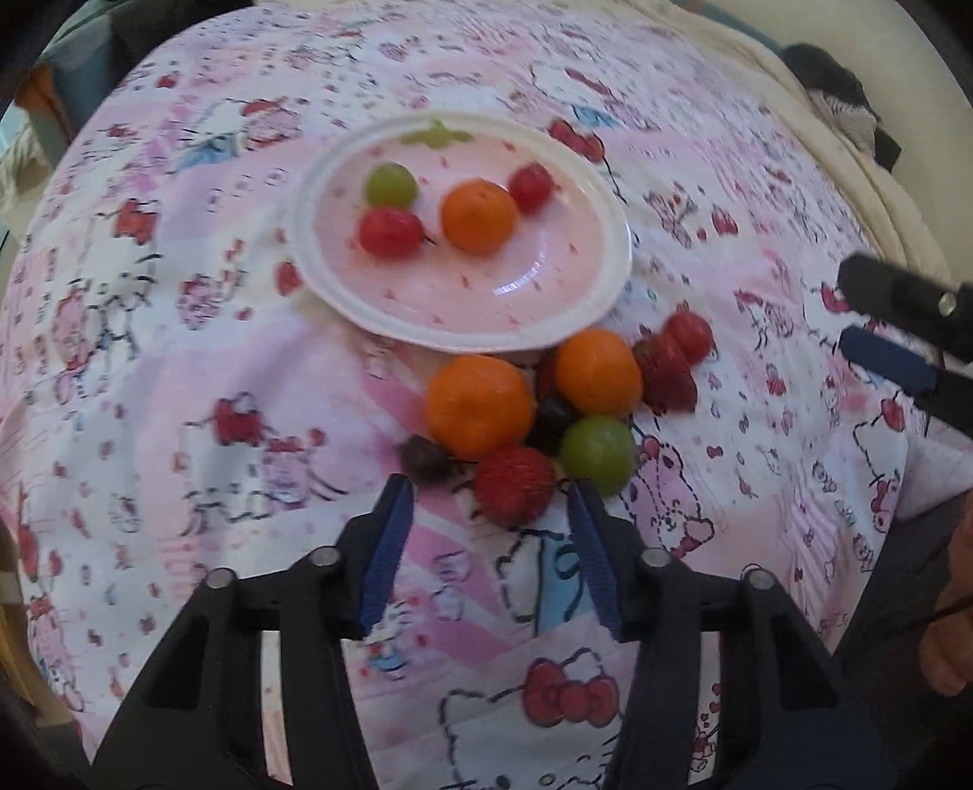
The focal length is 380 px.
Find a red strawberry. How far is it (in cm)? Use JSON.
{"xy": [515, 481], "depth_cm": 12.8}
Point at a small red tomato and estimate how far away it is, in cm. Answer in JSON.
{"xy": [532, 185], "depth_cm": 20.5}
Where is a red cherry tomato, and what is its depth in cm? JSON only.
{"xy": [687, 327], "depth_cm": 18.3}
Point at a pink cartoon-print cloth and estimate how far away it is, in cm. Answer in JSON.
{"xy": [194, 418], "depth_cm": 12.2}
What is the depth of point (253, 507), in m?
0.12
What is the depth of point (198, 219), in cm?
16.0
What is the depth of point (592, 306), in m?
0.18
